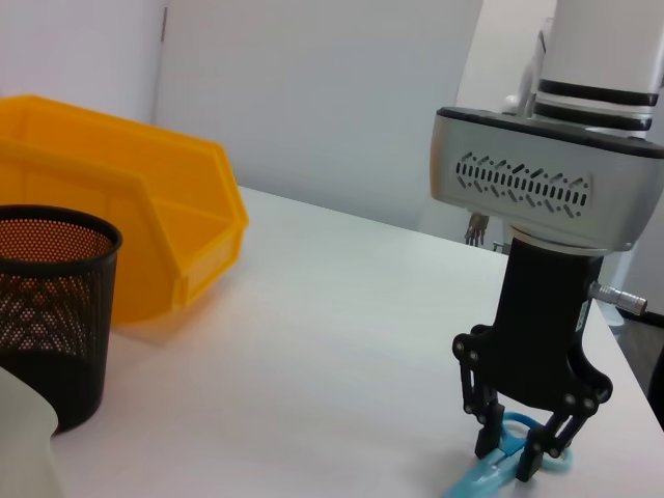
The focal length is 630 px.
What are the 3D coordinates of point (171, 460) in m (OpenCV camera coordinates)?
(-0.084, 0.114, 0.349)

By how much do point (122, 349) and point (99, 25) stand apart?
0.40m

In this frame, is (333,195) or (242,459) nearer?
(242,459)

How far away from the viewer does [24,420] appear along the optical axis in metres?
0.28

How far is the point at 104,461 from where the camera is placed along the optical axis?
33.9cm

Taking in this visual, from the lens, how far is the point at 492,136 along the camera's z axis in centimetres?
29.2

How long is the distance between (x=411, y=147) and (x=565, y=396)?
1.807ft

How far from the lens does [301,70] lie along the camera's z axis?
2.724ft

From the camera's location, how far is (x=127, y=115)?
79.9 centimetres

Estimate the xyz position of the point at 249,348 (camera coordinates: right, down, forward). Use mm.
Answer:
(-57, 73, 475)

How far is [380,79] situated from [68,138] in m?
0.42

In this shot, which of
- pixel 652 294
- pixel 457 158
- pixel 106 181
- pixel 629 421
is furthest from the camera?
pixel 652 294

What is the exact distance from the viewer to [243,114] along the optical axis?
862 millimetres

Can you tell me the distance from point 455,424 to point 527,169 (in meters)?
0.22

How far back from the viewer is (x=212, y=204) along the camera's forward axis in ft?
1.77

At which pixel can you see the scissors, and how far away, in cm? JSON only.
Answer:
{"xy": [497, 470], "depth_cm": 38.6}

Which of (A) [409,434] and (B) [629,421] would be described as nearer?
(A) [409,434]

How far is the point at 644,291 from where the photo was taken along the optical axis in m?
2.87
